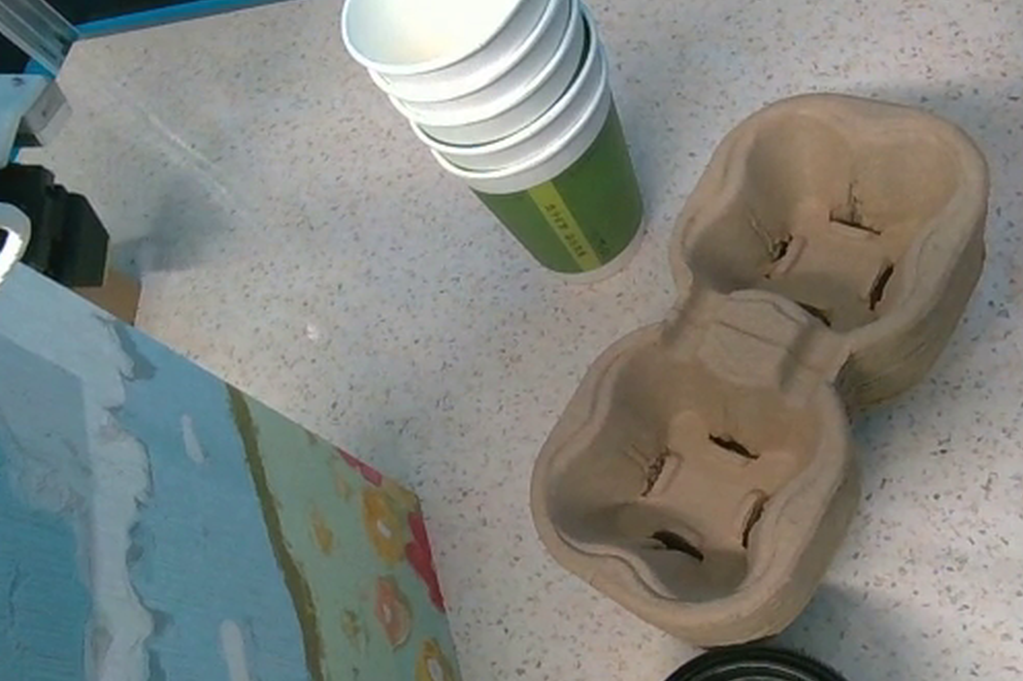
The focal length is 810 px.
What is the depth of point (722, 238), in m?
0.324
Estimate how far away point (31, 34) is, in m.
0.792
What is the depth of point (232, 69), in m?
0.651
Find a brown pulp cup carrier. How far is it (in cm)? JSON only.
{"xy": [698, 481], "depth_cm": 32.4}
